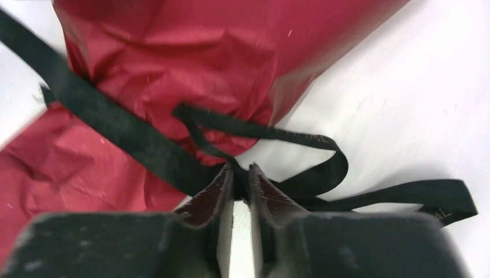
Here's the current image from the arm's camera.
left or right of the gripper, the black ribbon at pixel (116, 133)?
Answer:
Left.
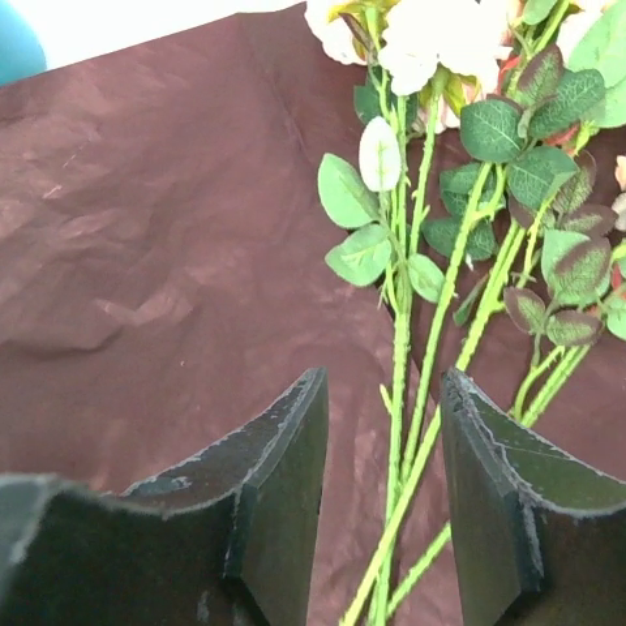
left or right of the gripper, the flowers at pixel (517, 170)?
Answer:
Right.
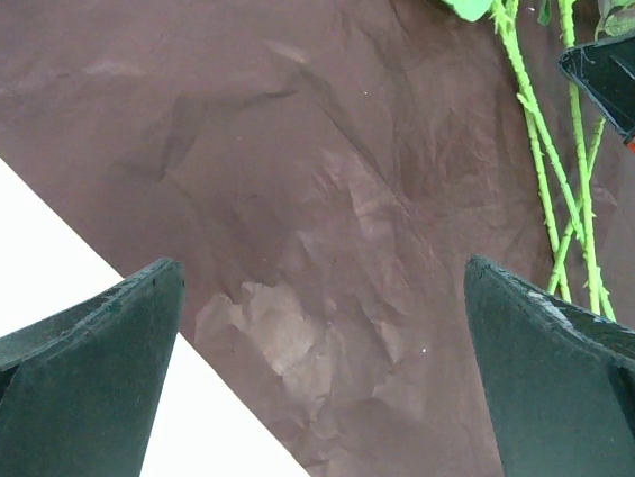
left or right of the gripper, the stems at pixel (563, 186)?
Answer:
Right.
